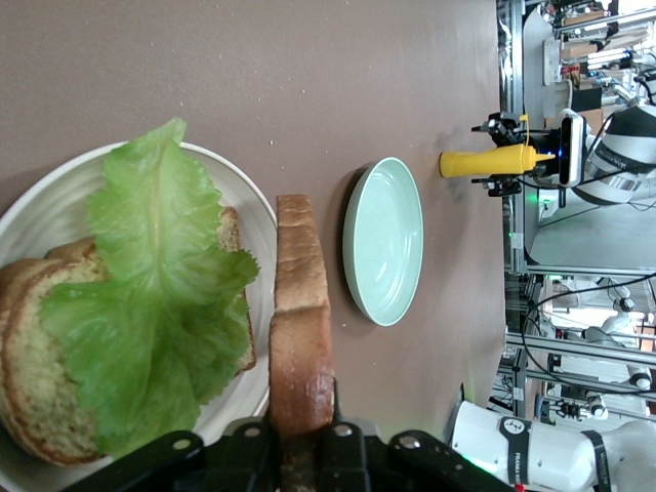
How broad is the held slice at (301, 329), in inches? 0.8
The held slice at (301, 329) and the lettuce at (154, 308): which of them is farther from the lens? lettuce
